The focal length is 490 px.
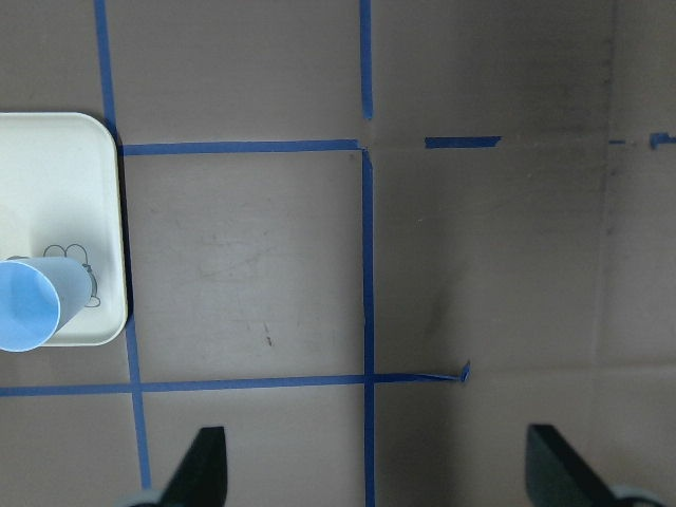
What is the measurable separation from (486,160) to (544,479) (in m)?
0.386

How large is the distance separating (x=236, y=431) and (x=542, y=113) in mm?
446

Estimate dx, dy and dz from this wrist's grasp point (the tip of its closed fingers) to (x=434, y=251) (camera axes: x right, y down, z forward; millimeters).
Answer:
(81, -60, 330)

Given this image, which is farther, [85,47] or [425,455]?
[425,455]

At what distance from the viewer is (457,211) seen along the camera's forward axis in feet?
1.588

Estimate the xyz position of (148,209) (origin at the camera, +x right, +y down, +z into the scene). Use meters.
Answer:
(-0.187, -0.042, 0.471)

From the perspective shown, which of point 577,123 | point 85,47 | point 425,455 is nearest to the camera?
point 85,47

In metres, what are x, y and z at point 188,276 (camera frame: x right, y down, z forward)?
(-0.152, 0.023, 0.484)

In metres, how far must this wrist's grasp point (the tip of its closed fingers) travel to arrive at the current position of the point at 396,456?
0.405

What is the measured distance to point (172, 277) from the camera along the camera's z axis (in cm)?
48.3

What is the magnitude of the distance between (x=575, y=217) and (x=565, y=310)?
3.81 inches

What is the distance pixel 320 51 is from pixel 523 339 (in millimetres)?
353

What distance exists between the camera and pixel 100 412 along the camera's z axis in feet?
1.656

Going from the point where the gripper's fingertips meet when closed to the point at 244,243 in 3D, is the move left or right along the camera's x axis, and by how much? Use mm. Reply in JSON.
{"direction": "left", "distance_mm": 108}

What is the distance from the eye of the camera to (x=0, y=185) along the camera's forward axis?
45.8 centimetres

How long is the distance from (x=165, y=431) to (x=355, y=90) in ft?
1.303

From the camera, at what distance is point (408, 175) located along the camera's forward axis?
47.6 cm

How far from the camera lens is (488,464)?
53.5 cm

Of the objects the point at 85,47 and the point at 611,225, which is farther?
the point at 611,225

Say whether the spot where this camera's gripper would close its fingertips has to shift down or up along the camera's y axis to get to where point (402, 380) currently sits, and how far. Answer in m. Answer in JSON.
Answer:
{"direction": "down", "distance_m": 0.076}

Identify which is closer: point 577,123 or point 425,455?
point 577,123

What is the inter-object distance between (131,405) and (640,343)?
0.539m

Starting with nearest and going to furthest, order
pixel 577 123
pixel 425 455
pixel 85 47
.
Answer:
pixel 85 47
pixel 577 123
pixel 425 455

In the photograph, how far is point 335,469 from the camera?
528 mm

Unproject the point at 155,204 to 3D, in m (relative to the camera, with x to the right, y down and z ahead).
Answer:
(-0.180, -0.047, 0.470)

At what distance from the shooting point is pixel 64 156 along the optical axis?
0.456 m

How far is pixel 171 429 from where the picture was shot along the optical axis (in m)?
0.511
